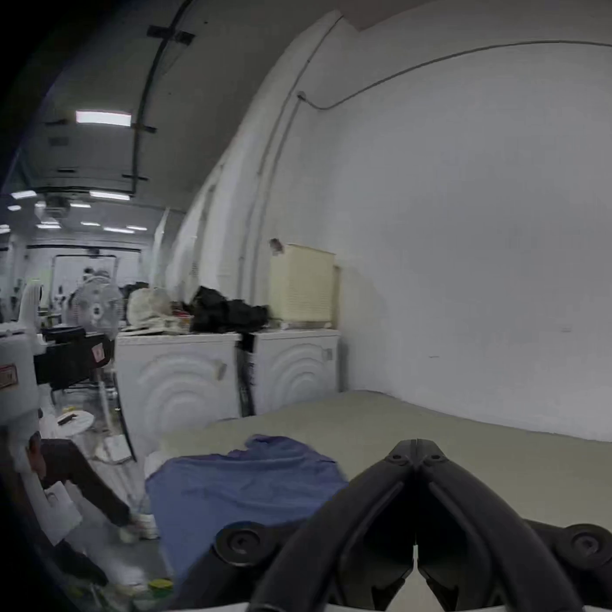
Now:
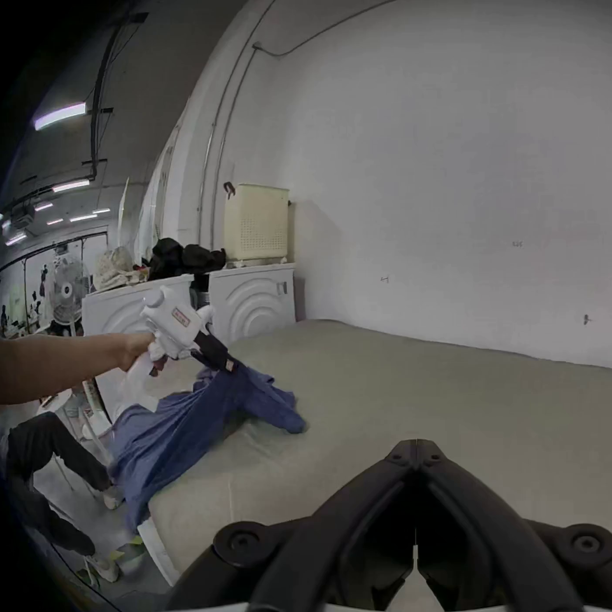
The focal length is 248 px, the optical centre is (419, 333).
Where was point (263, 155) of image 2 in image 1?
[308, 212]
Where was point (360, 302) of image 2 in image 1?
[406, 377]
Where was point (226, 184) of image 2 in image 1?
[273, 241]
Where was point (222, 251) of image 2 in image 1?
[265, 308]
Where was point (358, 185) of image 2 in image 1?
[409, 259]
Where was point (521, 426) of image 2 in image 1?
[578, 514]
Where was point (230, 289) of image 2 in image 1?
[276, 353]
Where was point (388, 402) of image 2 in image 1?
hidden
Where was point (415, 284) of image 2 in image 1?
[465, 365]
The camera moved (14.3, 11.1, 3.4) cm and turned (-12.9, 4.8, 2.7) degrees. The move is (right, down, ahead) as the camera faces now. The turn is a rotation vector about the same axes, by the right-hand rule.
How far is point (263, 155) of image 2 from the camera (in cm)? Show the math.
Same point in image 1: (308, 212)
Lens distortion: too large to triangulate
Depth ≈ 143.3 cm
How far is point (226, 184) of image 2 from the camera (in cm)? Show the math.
Same point in image 1: (273, 241)
Lens distortion: too large to triangulate
Depth ≈ 101.5 cm
